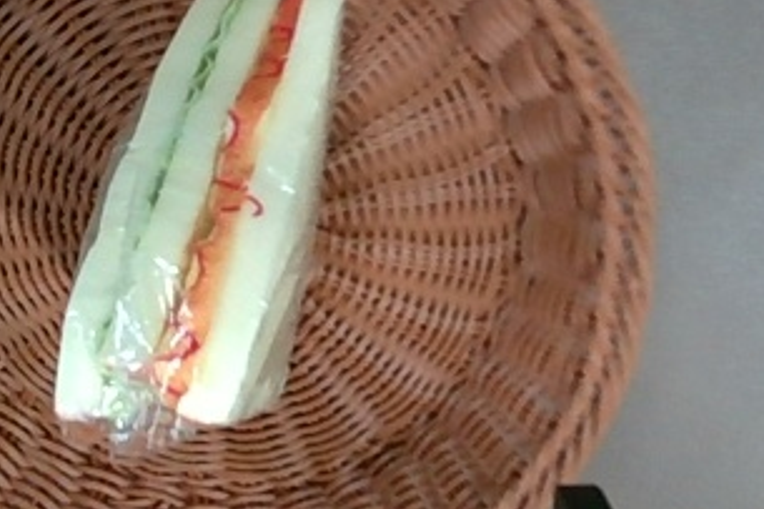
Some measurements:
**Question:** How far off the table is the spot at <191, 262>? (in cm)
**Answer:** 11.0

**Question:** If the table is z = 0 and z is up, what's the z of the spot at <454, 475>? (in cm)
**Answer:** 3.4

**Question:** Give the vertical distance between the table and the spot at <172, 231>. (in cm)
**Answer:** 10.6

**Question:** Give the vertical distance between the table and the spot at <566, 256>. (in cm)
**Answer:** 3.6

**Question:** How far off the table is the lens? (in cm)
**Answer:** 35.2

